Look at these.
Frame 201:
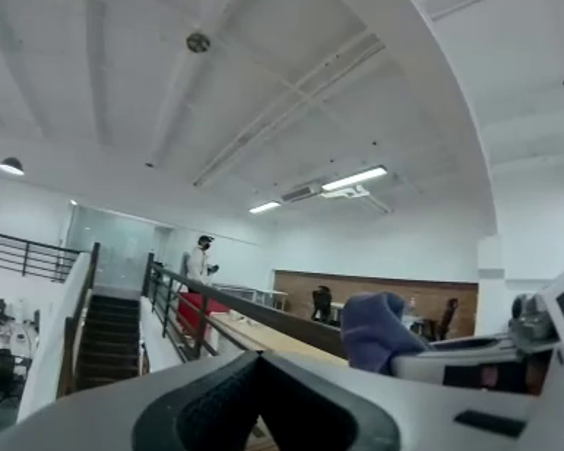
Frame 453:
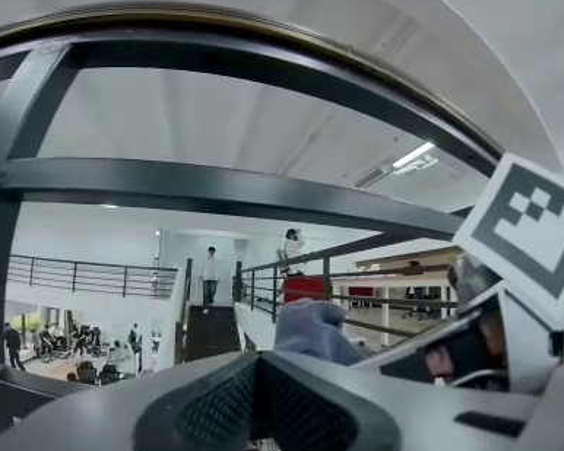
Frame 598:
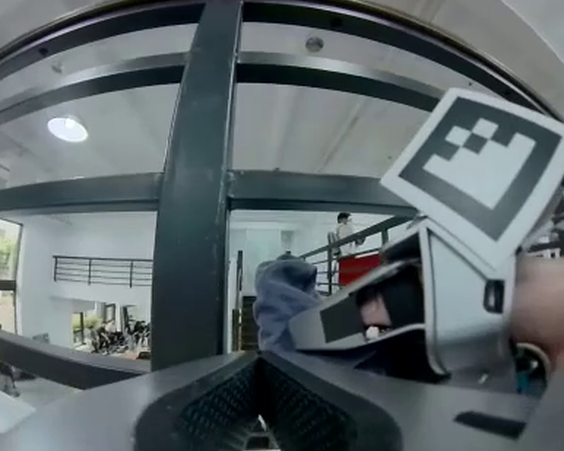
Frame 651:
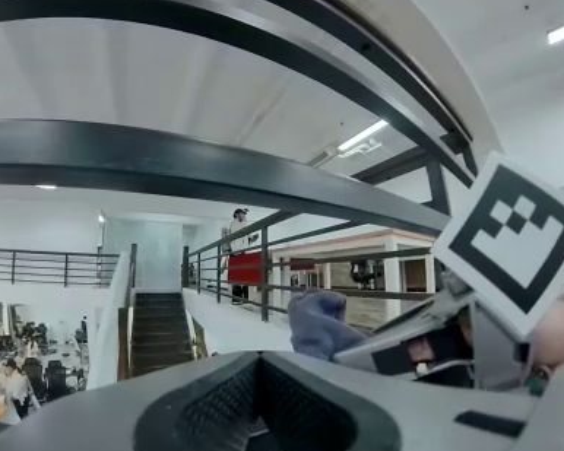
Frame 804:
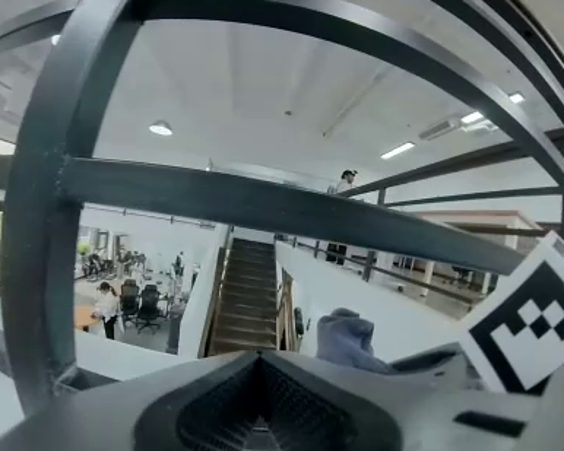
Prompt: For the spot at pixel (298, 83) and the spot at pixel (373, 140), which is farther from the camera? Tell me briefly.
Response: It's the spot at pixel (373, 140).

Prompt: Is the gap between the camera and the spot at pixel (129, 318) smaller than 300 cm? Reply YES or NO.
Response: NO

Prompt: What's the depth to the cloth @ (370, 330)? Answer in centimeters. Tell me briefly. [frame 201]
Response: I'd say 19 cm.

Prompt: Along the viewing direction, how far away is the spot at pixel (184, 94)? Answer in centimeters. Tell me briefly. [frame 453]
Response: 330 cm from the camera.

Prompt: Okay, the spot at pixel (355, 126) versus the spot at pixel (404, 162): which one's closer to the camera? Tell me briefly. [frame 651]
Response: The spot at pixel (404, 162) sits closer.

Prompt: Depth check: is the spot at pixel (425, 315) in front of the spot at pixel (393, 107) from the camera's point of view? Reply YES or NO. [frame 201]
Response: NO

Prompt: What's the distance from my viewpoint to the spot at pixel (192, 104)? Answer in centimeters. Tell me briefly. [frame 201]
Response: Roughly 319 cm.

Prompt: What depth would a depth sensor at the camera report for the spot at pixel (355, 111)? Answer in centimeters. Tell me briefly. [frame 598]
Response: About 386 cm from the camera.

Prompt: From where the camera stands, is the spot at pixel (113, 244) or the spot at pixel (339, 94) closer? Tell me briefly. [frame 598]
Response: the spot at pixel (339, 94)

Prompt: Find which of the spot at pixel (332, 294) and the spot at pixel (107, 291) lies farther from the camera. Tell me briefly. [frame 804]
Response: the spot at pixel (107, 291)

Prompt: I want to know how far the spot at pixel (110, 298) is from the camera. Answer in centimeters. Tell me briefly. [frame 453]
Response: Roughly 468 cm.

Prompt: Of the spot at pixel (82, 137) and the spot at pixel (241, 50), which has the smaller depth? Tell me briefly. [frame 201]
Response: That's the spot at pixel (241, 50).

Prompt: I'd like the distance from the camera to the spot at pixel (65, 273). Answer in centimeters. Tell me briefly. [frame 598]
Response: 509 cm or so.

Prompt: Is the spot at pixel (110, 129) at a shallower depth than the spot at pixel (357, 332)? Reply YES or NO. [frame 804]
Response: NO

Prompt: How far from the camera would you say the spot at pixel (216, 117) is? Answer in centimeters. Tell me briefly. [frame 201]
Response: Its depth is about 349 cm.

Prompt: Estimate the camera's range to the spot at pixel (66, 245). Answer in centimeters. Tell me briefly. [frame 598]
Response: The depth is 537 cm.

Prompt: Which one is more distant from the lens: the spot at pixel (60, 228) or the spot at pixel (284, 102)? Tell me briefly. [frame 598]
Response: The spot at pixel (60, 228).

